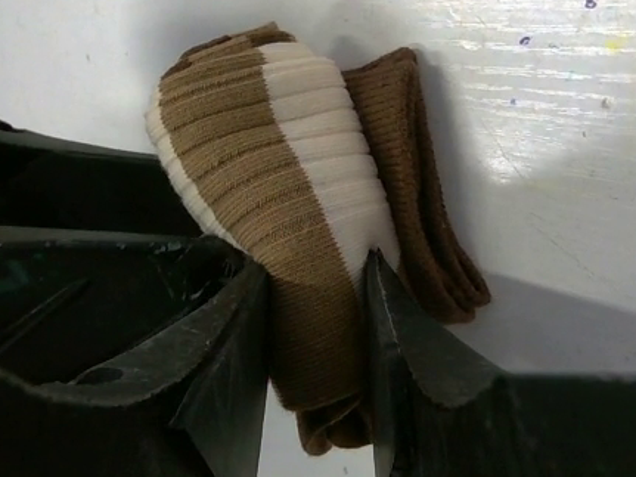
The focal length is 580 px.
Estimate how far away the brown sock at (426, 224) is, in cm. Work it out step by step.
Actual size ≈ 6.5 cm
Opposite edges: (375, 61), (456, 320)
Apparent size = √((456 − 375)² + (320 − 61)²) = 271 px
Depth = focal length × actual size ÷ apparent size = 580 × 6.5 ÷ 271 = 13.9 cm
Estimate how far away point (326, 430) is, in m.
0.14
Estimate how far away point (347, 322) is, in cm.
12.7
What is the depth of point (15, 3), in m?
0.29
